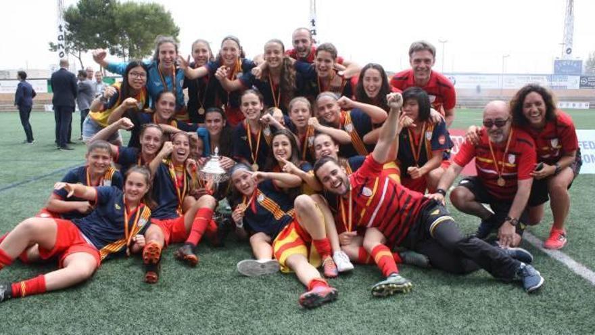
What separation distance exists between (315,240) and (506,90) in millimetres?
28279

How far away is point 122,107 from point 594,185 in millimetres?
6081

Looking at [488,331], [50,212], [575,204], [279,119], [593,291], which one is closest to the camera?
[488,331]

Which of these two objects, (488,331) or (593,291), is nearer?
(488,331)

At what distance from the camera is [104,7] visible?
1417 inches

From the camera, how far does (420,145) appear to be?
423cm

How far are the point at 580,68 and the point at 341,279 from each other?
33394 mm

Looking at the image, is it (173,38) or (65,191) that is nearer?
(65,191)

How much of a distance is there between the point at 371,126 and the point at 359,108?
341mm

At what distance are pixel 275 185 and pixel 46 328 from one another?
6.60 feet

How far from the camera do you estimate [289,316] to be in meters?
2.63

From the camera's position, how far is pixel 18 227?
3.00 metres

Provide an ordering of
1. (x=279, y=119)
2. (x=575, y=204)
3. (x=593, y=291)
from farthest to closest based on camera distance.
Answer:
(x=575, y=204)
(x=279, y=119)
(x=593, y=291)

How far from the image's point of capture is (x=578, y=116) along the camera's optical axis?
66.3 ft

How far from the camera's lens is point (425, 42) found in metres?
4.60

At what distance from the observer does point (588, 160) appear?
702cm

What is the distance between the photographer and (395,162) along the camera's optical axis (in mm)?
4270

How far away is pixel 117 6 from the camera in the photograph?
117 ft

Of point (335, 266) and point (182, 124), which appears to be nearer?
point (335, 266)

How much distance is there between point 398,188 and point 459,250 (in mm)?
668

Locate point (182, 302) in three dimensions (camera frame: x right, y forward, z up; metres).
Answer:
(-0.71, 2.84, -0.84)

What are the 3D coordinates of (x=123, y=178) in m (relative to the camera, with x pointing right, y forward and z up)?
(-1.53, 4.03, -0.10)

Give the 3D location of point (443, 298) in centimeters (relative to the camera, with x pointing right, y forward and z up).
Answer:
(90, 283, -81)
